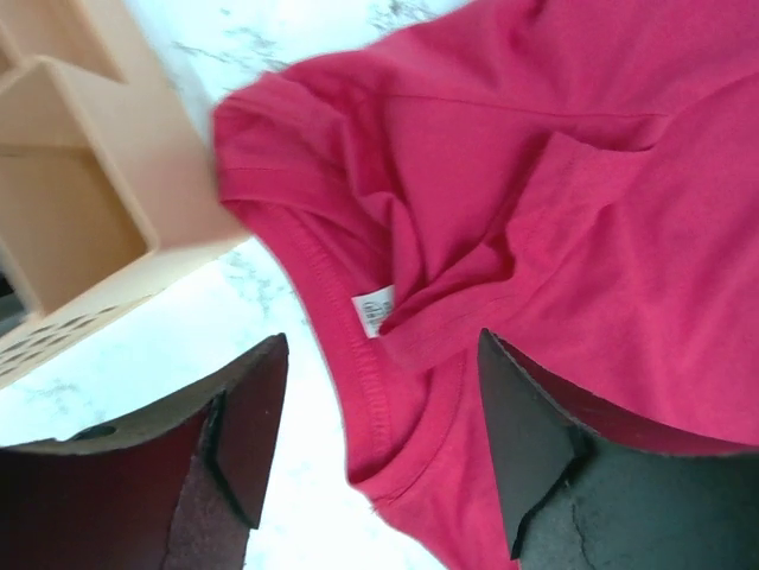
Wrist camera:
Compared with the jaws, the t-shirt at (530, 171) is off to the right.
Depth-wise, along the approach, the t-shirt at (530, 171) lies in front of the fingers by 9.9 centimeters.
